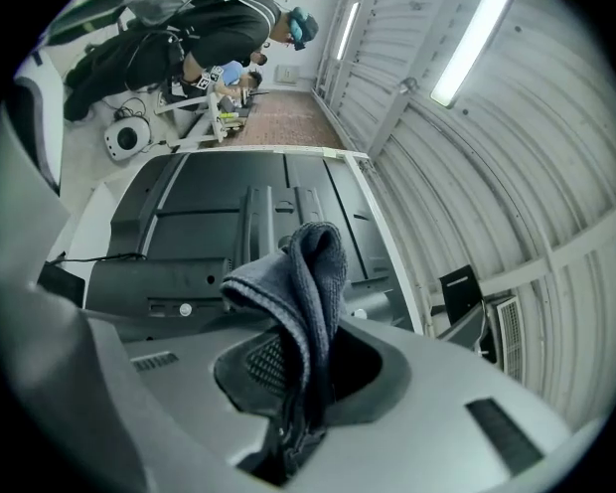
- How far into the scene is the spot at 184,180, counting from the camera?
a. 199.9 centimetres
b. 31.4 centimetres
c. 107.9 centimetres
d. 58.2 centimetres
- b.
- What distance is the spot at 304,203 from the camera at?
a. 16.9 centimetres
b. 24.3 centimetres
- b.
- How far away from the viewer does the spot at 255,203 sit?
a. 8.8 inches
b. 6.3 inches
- a.
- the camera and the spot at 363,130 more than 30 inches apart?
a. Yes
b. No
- a.
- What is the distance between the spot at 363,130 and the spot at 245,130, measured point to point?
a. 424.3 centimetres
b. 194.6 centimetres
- b.
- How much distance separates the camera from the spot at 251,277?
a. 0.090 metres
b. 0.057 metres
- a.
